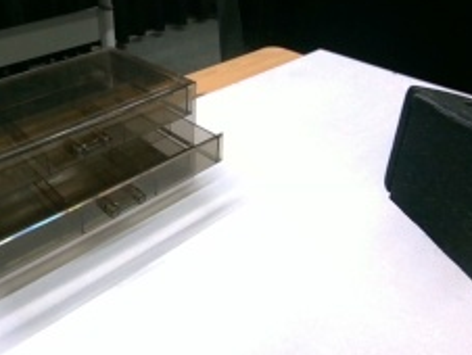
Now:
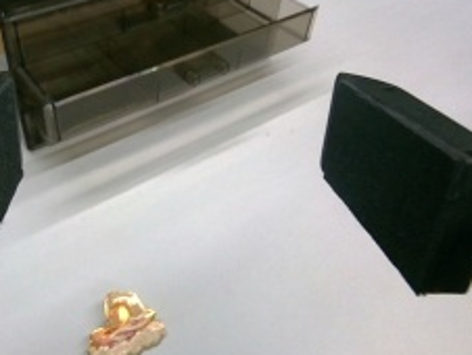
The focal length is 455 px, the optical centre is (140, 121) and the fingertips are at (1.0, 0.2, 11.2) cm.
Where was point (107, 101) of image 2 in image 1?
[36, 238]
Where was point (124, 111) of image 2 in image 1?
[53, 245]
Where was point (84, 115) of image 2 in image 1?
[15, 253]
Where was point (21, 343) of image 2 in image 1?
out of view
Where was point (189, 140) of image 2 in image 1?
[118, 264]
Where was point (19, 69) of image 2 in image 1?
out of view
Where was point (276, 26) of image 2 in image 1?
[194, 149]
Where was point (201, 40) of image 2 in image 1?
[125, 170]
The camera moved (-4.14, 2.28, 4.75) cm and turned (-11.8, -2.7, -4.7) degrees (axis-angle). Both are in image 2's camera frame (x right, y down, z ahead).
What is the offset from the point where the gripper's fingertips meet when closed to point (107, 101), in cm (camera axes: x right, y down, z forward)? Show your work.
Same point in image 1: (36, 238)
Lens distortion: small
Corrected for the turn = (36, 238) rotated by (11.8, 2.7, 4.7) degrees = (56, 134)
Disparity in x = 56 − 107 = -51 px
Pixels from centre = 56 − 140 = -84 px
Depth = (focal length × move right − pixels from centre × move ahead) / disparity = (455 × (-4.14) − (-84) × 4.75) / (-51) = (-1883.7 − (-399)) / (-51) = -1484.7 / (-51) = 29.1 cm
Right of the camera = (x − centre x) × depth / focal length = (107 − 140) × 29.1 / 455 = -2.1 cm
Down from the camera = (y − centre y) × depth / focal length = (101 − 121) × 29.1 / 455 = -1.3 cm
Offset = (right, down, depth) − fingertips = (-2.1, -1.3, 29.1) − (1.0, 0.2, 11.2) = (-3.1, -1.5, 17.9) cm
Would the fingertips close on that exact spot? no
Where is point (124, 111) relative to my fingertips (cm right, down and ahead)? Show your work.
Same point in image 1: (53, 245)
Lens distortion: small
Corrected for the turn = (53, 245) rotated by (11.8, 2.7, 4.7) degrees = (72, 142)
Disparity in x = 72 − 124 = -52 px
Pixels from centre = 72 − 140 = -68 px
Depth = (focal length × move right − pixels from centre × move ahead) / disparity = (455 × (-4.14) − (-68) × 4.75) / (-52) = (-1883.7 − (-323)) / (-52) = -1560.7 / (-52) = 30.0 cm
Right of the camera = (x − centre x) × depth / focal length = (124 − 140) × 30.0 / 455 = -1.1 cm
Down from the camera = (y − centre y) × depth / focal length = (111 − 121) × 30.0 / 455 = -0.7 cm
Offset = (right, down, depth) − fingertips = (-1.1, -0.7, 30.0) − (1.0, 0.2, 11.2) = (-2.1, -0.9, 18.8) cm
Would the fingertips close on that exact spot? no
